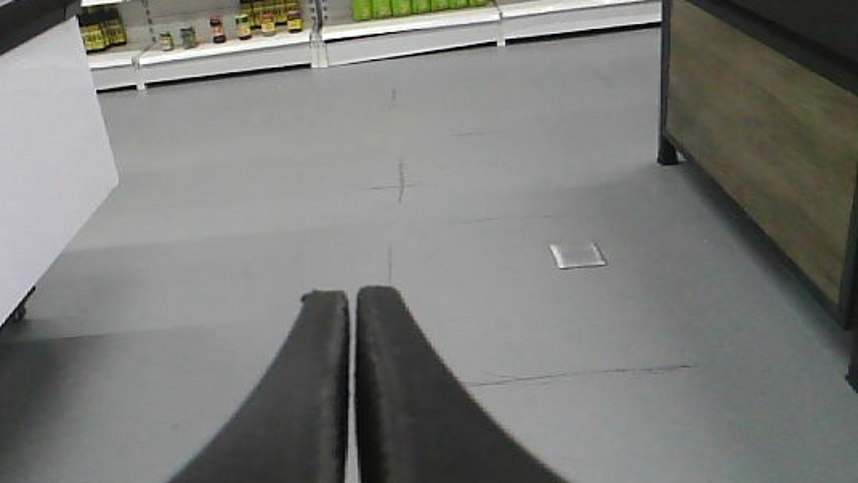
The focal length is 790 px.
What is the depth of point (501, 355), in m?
1.658
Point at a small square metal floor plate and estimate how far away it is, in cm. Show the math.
Position in the image: (571, 254)
Edges: (554, 256), (601, 253)
Size in pixels = √((601 - 554)² + (256 - 253)²) = 47 px
True size ≈ 11.3 cm
Depth = focal length × true size / size in pixels = 790 × 11.3 / 47 = 189.9 cm
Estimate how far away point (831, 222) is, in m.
1.446
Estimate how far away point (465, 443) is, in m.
0.077
